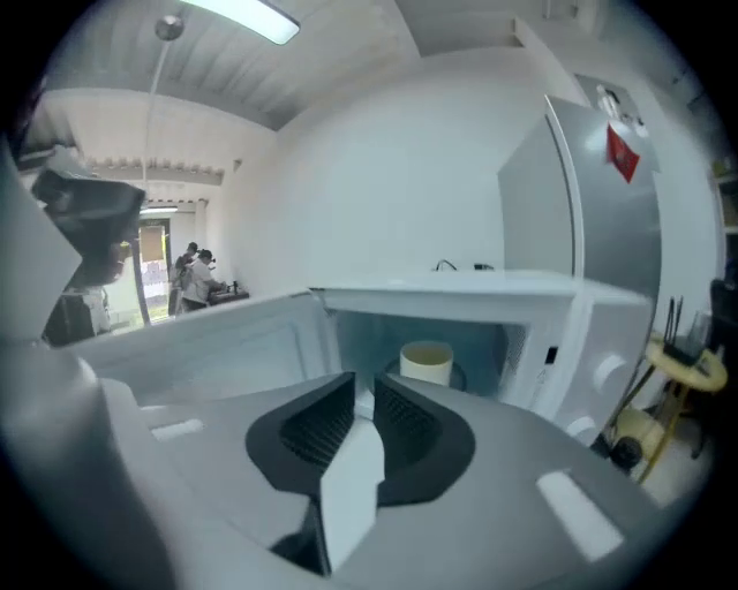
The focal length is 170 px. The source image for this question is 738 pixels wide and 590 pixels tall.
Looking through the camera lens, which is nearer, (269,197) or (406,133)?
(406,133)

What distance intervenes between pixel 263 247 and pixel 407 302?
7.339ft

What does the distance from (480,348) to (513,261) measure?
2.035 feet

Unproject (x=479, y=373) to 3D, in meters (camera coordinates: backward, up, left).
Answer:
(-0.322, -0.184, -0.239)

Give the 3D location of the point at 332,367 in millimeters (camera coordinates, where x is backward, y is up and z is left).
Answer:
(-309, -146, 69)

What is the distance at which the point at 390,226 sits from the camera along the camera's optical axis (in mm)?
1156

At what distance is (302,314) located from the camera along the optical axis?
252 millimetres

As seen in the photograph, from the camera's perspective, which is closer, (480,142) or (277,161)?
(480,142)

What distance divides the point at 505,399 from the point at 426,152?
1.309 m

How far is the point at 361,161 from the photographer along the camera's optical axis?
115.5 centimetres

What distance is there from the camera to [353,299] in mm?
249

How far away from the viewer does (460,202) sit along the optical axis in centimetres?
91.9

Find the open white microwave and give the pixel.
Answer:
(461, 301)

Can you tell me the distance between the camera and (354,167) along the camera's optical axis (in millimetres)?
1189

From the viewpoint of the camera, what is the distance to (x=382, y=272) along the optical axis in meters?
1.246

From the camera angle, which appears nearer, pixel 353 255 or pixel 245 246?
pixel 353 255

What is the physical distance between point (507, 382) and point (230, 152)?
3615 mm

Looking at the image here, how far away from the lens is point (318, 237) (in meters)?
1.474
